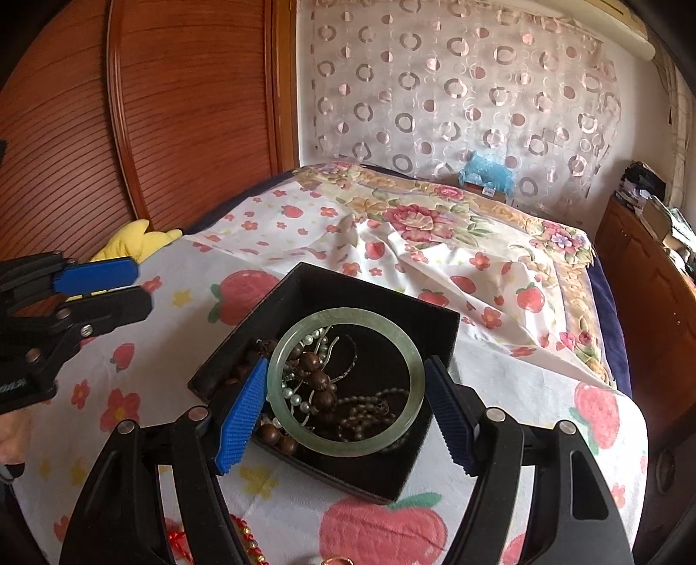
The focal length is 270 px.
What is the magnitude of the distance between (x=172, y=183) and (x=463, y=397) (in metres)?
0.972

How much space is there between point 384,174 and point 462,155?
31.38 inches

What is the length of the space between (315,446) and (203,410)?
49mm

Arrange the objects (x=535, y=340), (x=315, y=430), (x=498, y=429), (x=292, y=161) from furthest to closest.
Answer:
(x=292, y=161) → (x=535, y=340) → (x=315, y=430) → (x=498, y=429)

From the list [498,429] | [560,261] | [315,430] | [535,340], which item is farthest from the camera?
[560,261]

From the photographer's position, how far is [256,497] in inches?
5.00

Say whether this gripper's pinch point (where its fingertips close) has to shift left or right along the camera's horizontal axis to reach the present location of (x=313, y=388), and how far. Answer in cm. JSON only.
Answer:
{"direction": "left", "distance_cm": 2.2}

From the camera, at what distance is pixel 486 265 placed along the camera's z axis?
28.64 inches

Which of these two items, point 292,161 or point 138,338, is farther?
point 292,161

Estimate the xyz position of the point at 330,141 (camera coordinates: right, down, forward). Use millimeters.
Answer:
(-130, -1208, 1889)

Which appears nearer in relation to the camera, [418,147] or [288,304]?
[288,304]

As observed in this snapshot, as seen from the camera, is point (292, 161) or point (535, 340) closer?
point (535, 340)

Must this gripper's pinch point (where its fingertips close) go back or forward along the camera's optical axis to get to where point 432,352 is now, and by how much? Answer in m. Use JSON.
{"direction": "forward", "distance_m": 0.039}

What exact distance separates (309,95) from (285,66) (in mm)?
331

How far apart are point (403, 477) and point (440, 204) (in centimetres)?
110.8

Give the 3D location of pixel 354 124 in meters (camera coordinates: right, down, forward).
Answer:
(0.060, -1.262, 1.720)

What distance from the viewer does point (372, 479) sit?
0.137 metres

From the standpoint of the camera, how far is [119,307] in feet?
0.301

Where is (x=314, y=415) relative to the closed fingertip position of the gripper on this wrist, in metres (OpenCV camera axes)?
(-0.022, 0.043, 0.031)

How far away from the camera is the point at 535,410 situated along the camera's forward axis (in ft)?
0.537

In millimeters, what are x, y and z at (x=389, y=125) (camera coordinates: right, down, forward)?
(302, -1193, 1631)

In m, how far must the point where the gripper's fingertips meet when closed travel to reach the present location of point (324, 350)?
0.059

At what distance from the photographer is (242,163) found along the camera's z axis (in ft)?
3.188

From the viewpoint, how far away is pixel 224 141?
2.742ft

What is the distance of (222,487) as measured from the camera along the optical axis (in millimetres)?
128

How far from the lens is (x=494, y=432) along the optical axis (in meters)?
0.062

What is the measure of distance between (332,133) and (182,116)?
1.460 meters
